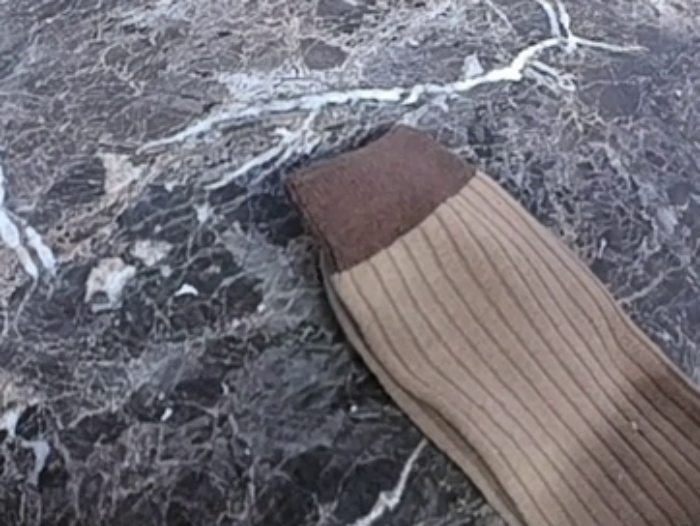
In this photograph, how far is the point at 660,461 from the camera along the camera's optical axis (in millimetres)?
185

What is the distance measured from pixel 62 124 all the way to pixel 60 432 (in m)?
0.097

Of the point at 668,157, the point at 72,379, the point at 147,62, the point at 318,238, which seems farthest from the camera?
the point at 668,157

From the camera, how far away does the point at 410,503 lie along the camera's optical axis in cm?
17.1

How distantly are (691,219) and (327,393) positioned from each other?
16.6 centimetres

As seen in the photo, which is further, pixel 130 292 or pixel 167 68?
pixel 167 68

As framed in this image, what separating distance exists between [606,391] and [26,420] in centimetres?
16.8

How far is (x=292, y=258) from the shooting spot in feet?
0.637

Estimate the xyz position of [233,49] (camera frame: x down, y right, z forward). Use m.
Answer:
(-0.075, -0.041, 0.223)

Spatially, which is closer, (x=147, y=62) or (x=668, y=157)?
(x=147, y=62)

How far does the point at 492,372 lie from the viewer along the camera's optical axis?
18.6cm

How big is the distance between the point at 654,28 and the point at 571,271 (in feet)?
0.566

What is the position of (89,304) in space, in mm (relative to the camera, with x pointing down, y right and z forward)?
(11, -72, 173)

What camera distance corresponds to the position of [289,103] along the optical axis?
21.8 centimetres

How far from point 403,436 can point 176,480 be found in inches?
2.46

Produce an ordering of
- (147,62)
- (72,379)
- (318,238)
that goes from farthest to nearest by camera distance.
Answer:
(147,62), (318,238), (72,379)

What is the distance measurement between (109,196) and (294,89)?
7.3 centimetres

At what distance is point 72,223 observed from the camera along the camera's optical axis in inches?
7.18

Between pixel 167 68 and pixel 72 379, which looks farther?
pixel 167 68

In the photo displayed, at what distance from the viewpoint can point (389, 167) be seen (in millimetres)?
203

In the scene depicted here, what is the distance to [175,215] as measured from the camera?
0.627 ft

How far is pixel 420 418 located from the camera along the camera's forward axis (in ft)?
0.586

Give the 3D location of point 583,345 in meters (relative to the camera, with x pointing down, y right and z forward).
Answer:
(0.025, 0.072, 0.196)
